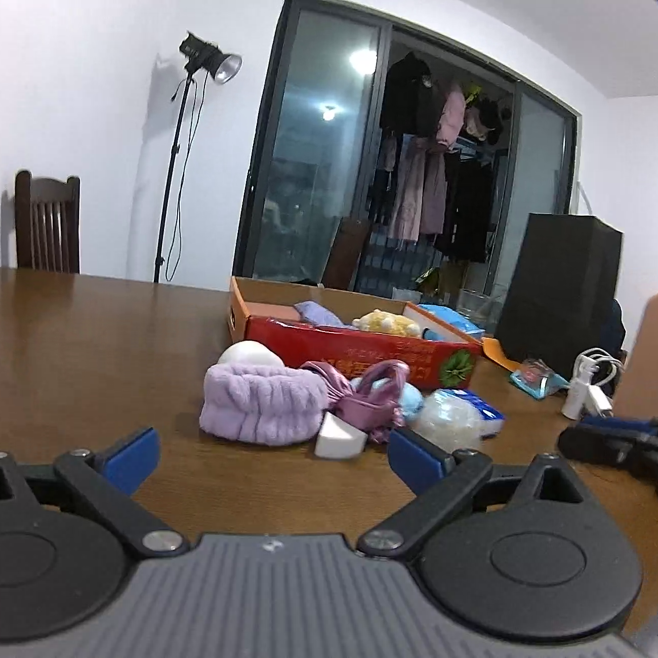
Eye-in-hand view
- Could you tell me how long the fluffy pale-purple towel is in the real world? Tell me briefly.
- That's around 96 millimetres.
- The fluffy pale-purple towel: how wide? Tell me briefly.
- 63 millimetres or so.
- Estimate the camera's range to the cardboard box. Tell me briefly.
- 415 millimetres from the camera.
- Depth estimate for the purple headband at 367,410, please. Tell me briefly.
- It's about 302 millimetres away.
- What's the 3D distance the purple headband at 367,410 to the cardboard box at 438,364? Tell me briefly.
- About 163 millimetres, straight-line.
